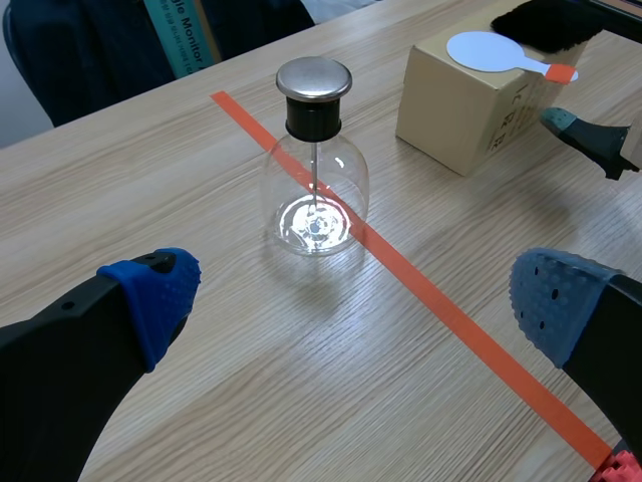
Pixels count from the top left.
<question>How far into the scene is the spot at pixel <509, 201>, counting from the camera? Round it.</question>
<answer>39 cm</answer>
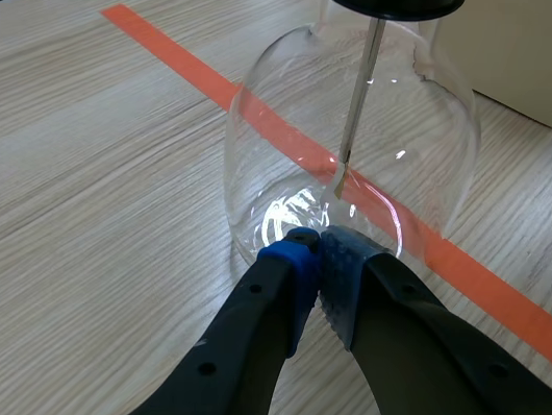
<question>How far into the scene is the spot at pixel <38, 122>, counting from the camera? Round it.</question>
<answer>24 cm</answer>
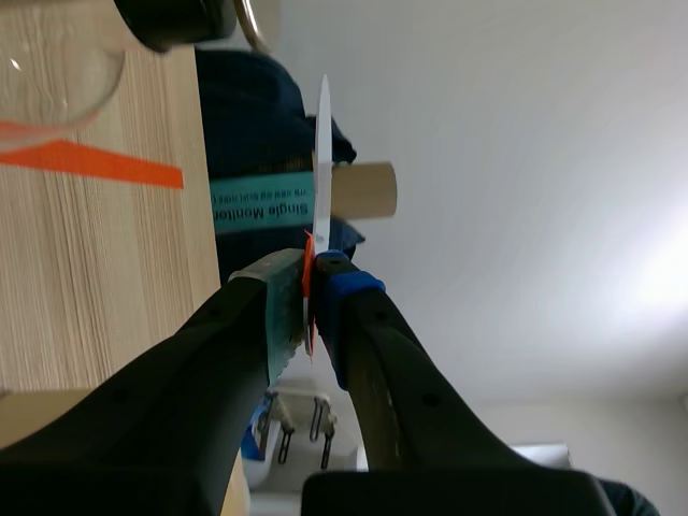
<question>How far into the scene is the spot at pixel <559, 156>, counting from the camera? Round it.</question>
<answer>103 cm</answer>
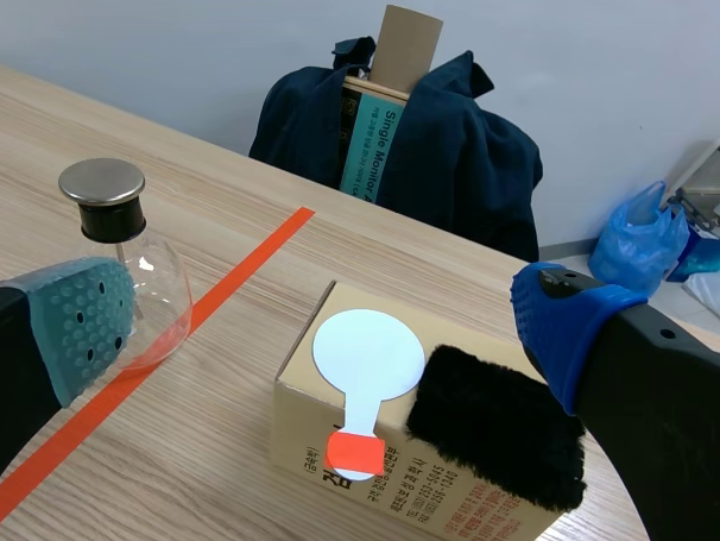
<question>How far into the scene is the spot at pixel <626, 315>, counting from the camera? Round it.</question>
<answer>8 cm</answer>
